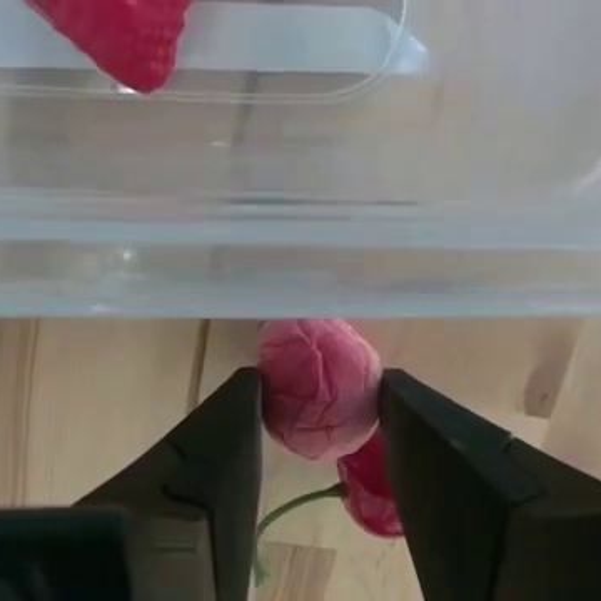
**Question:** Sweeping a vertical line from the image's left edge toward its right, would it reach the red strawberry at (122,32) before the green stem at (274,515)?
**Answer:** yes

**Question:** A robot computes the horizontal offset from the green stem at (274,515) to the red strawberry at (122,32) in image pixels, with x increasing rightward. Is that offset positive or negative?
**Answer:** negative

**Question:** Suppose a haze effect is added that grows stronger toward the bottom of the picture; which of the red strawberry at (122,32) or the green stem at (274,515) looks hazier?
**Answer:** the green stem

